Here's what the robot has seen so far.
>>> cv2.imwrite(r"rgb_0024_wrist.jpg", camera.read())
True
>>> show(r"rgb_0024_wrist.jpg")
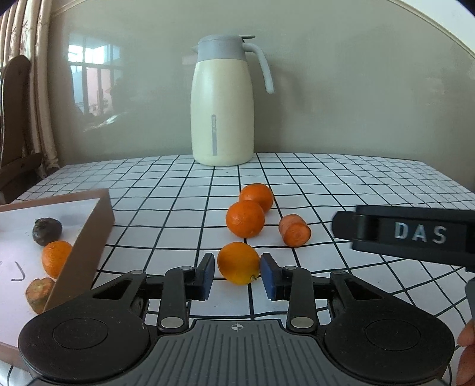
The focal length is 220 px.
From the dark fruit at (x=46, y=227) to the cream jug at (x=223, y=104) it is 13.9 in.
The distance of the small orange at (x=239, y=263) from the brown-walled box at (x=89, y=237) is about 5.7 in.
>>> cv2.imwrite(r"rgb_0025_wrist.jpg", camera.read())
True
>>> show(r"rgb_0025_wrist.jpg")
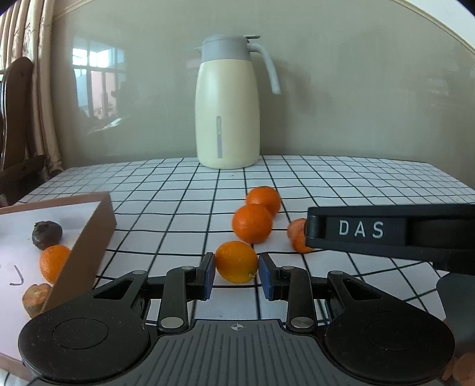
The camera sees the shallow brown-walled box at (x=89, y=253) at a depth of 6.5 in.
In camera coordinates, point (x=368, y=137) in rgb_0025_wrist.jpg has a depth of 20.9 in.
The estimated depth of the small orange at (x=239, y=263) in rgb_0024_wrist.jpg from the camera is 5.5 in.
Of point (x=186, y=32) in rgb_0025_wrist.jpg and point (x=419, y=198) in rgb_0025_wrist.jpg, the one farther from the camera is point (x=186, y=32) in rgb_0025_wrist.jpg.
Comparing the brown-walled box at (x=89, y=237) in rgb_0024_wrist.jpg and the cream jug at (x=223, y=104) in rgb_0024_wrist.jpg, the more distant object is the cream jug.
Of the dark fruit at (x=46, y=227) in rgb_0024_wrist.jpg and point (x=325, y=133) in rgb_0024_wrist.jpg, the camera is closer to the dark fruit at (x=46, y=227) in rgb_0024_wrist.jpg.
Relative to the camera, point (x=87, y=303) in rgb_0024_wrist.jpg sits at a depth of 2.4 in.
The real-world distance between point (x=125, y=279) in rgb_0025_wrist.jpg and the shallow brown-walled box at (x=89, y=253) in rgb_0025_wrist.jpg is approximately 4.6 in.
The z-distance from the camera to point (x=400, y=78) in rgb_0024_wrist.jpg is 18.1 in.
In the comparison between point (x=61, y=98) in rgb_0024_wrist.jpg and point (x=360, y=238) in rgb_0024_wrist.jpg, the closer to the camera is point (x=360, y=238) in rgb_0024_wrist.jpg.
